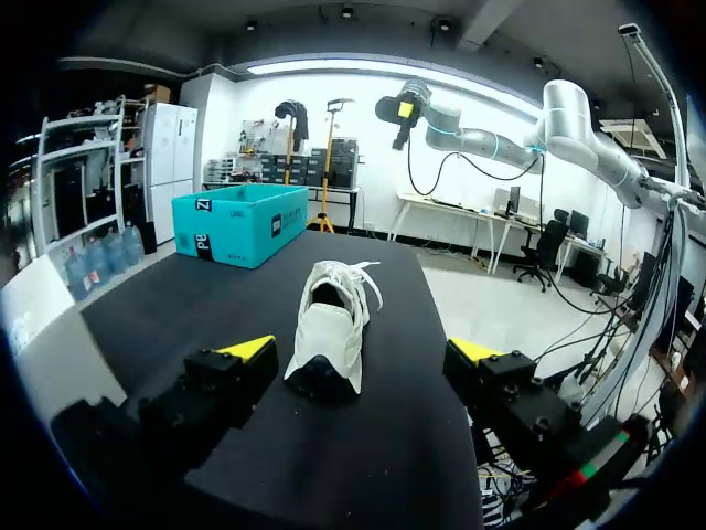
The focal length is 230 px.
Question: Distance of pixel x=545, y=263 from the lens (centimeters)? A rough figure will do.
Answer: Its depth is about 231cm.

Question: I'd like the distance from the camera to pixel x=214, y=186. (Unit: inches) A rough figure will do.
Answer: 112in or so.

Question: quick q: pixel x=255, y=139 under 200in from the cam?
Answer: Yes

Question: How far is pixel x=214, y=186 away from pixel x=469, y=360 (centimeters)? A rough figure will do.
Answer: Around 368cm, point to point.

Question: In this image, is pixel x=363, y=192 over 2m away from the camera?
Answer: Yes

